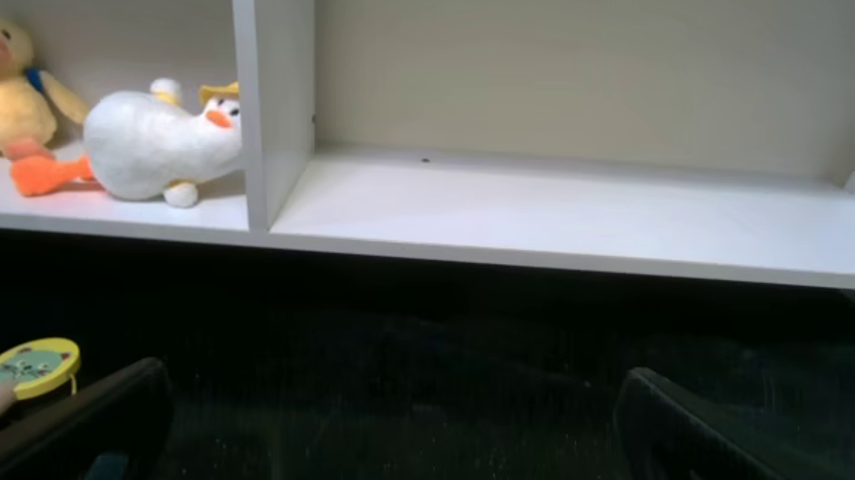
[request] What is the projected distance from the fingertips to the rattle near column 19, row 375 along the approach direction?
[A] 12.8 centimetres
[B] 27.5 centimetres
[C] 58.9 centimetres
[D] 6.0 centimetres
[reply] A
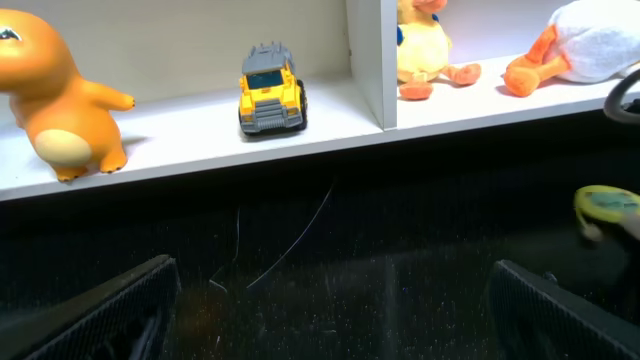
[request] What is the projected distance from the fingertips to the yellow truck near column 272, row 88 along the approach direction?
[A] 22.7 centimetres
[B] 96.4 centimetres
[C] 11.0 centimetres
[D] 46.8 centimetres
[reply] A
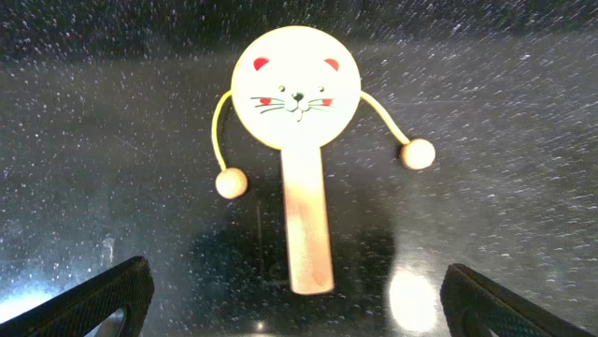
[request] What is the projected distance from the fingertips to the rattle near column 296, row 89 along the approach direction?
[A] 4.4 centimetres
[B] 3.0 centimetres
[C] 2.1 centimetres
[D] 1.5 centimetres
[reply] A
